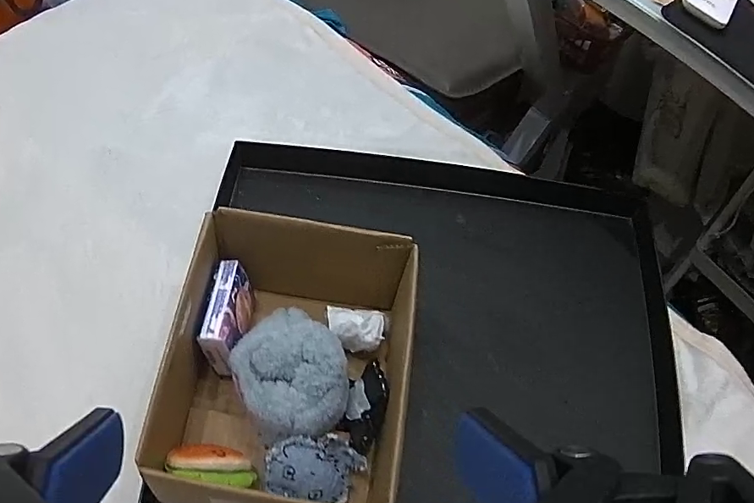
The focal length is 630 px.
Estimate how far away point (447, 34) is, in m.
0.79
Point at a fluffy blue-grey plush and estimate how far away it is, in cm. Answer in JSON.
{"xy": [293, 377], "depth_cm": 41.0}
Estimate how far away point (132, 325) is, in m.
0.50
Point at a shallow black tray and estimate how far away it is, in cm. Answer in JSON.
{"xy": [538, 296], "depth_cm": 52.1}
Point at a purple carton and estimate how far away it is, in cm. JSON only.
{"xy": [227, 313], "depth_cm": 43.8}
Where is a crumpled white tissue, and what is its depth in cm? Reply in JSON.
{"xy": [358, 326], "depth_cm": 44.8}
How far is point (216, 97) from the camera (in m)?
0.66
